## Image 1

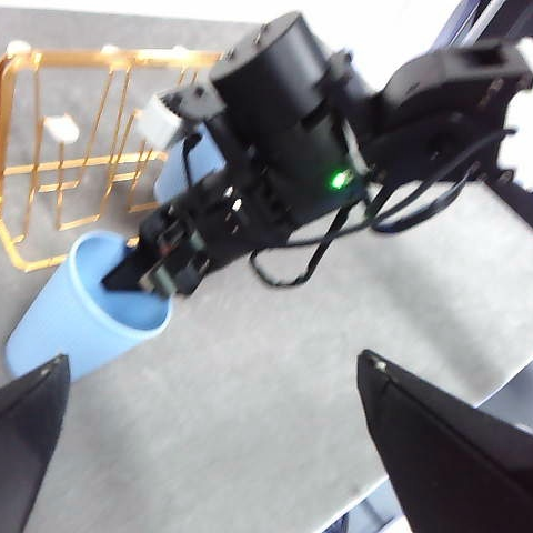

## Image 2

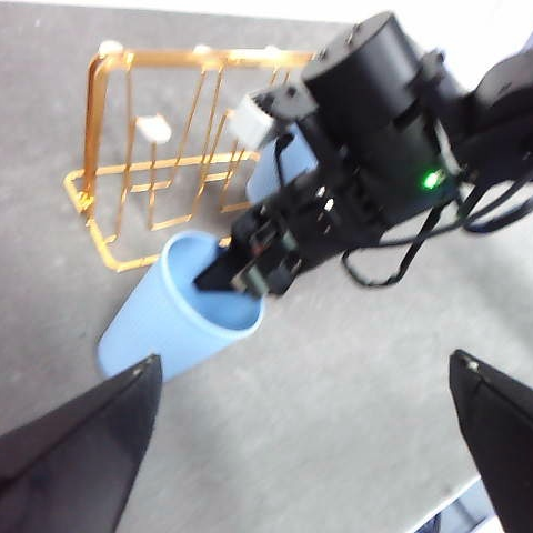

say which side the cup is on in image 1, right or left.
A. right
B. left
B.
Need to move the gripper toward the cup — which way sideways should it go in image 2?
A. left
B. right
A.
